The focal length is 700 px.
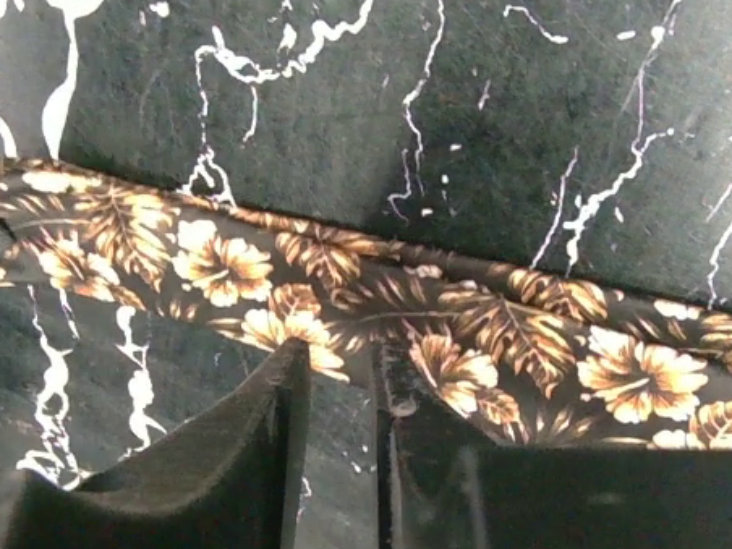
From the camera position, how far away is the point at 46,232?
0.18 metres

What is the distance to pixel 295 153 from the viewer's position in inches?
6.46

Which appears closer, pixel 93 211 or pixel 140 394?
pixel 93 211

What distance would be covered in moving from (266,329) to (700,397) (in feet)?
0.33

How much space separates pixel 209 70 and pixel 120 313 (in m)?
0.08

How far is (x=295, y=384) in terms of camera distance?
0.441 feet

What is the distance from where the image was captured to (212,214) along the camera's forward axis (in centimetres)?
17.4

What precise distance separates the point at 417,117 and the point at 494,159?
0.02 metres

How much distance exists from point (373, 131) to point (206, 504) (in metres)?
0.10

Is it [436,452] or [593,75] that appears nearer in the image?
[436,452]

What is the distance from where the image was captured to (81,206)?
180mm

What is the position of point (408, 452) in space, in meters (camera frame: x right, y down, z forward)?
(0.005, 0.021, 0.084)

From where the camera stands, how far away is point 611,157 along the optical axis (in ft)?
0.46

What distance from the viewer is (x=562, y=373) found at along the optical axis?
15.1 centimetres

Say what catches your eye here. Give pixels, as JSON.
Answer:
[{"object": "tie", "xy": [496, 329]}]

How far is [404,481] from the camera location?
72 millimetres

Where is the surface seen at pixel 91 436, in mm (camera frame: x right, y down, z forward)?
(-95, 56, 243)

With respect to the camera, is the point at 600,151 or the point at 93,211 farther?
the point at 93,211
